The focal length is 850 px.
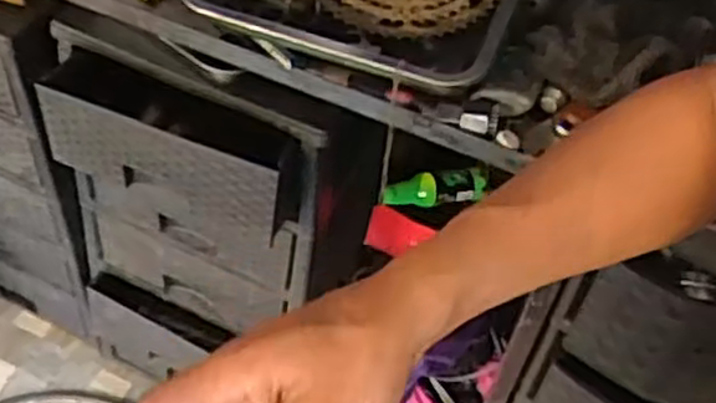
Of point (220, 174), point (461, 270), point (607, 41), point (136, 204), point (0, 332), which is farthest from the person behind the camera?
point (0, 332)

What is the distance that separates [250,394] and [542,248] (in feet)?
0.535

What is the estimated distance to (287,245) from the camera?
1060 mm

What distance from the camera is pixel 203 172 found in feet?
3.055

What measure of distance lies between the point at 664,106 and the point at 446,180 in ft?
2.908

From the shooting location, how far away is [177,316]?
53.45 inches

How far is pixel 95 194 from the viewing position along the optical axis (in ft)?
3.869

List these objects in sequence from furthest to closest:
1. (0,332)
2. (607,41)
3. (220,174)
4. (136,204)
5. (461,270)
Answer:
(0,332)
(136,204)
(220,174)
(607,41)
(461,270)

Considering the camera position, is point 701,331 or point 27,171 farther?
point 27,171

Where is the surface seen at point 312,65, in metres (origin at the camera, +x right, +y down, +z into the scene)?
(-0.043, -0.129, 0.794)

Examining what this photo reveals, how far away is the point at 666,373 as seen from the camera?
847 millimetres

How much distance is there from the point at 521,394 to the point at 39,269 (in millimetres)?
808

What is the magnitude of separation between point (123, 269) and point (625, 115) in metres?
0.982

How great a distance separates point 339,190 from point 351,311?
2.510 feet

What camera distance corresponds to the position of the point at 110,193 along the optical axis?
1.159m

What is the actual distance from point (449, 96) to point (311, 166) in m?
0.217

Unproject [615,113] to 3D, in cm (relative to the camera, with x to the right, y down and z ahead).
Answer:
(14.1, -4.8, 46.4)

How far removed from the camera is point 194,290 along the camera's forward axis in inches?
49.44

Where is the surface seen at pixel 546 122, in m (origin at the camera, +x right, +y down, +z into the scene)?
(0.171, -0.073, 0.772)

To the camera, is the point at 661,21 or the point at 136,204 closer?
the point at 661,21

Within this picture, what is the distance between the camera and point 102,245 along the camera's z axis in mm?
1274

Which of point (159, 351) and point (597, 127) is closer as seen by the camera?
point (597, 127)

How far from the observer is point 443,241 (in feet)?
1.381
